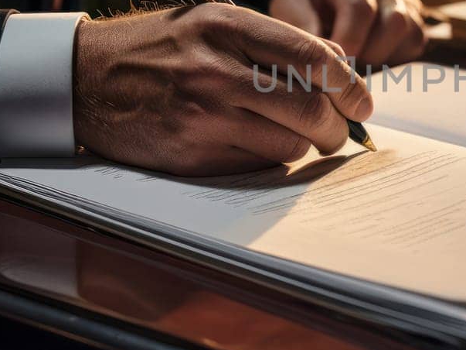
| the white shirt cuff seen at (34, 87) camera distance | 27.0 inches. |
| the spot at pixel (430, 307) camera distance | 21.5 inches. |
| the spot at pixel (168, 105) camera distance | 26.5 inches. |
